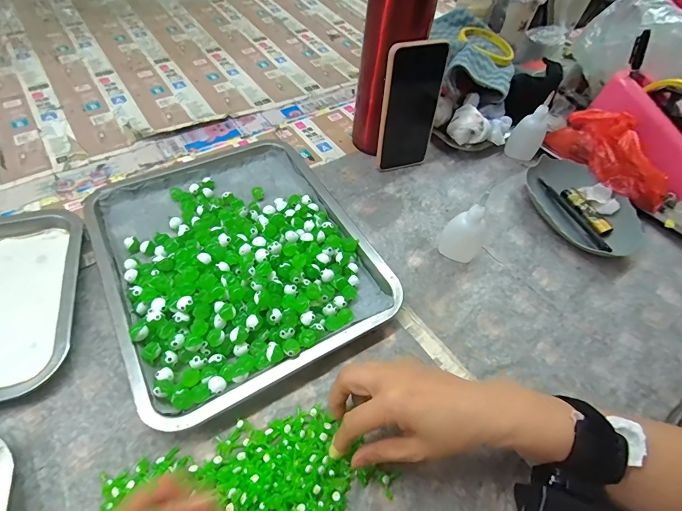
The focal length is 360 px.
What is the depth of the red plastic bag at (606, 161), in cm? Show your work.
Edges: (550, 132), (663, 203)
Real size ≈ 18.2 cm
Size in pixels = √((663 − 550)² + (203 − 132)²) = 133 px
Distance = focal length × real size ÷ size in pixels = 360 × 18.2 ÷ 133 = 49.3 cm
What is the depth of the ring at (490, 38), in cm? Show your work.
Edges: (461, 29), (512, 62)
Real size ≈ 9.8 cm
Size in pixels = √((512 − 461)² + (62 − 29)²) = 61 px
Distance = focal length × real size ÷ size in pixels = 360 × 9.8 ÷ 61 = 57.8 cm
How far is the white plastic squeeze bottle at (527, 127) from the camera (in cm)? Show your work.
Edges: (552, 92), (515, 159)
Real size ≈ 11.3 cm
Size in pixels = √((552 − 515)² + (159 − 92)²) = 77 px
Distance = focal length × real size ÷ size in pixels = 360 × 11.3 ÷ 77 = 52.8 cm
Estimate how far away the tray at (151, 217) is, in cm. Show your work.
Edges: (124, 367), (397, 278)
Real size ≈ 31.8 cm
Size in pixels = √((397 − 124)² + (367 − 278)²) = 287 px
Distance = focal length × real size ÷ size in pixels = 360 × 31.8 ÷ 287 = 39.9 cm
